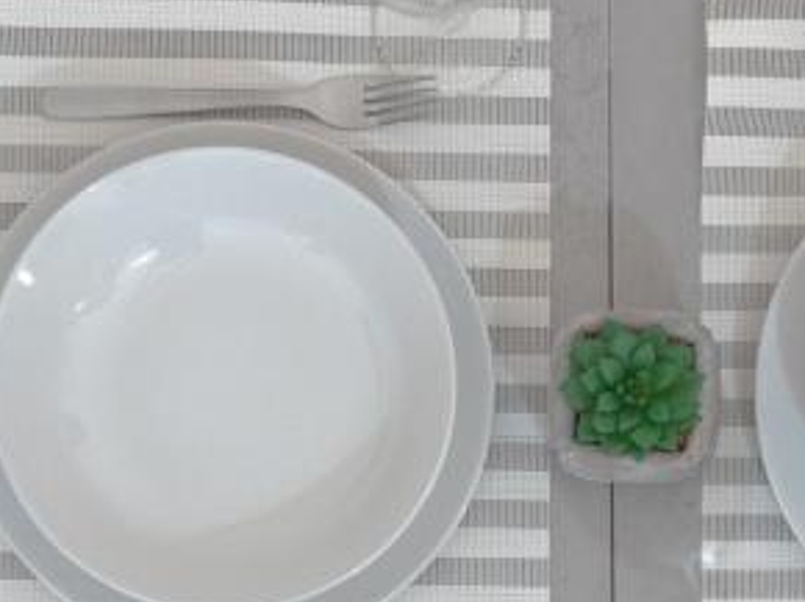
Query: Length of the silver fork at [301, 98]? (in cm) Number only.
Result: 20.2
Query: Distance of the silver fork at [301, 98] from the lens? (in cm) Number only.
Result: 118.4
